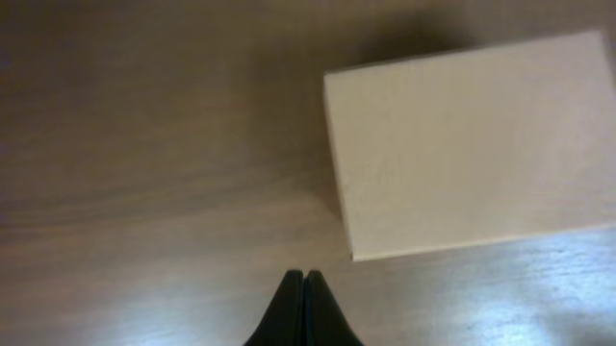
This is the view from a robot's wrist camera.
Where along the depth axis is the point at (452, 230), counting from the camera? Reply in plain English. I'd estimate 21.1 centimeters.
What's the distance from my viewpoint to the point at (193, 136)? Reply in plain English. Looks like 34.8 centimeters.
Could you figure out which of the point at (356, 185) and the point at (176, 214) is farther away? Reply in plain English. The point at (176, 214) lies farther out.
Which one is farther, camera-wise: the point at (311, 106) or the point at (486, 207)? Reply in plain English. The more distant is the point at (311, 106).
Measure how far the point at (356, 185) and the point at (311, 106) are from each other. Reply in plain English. Just about 14.4 centimeters.
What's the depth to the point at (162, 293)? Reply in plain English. The camera is 35.9 centimeters from the point at (162, 293).
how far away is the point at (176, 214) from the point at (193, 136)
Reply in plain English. Looks like 9.0 centimeters.
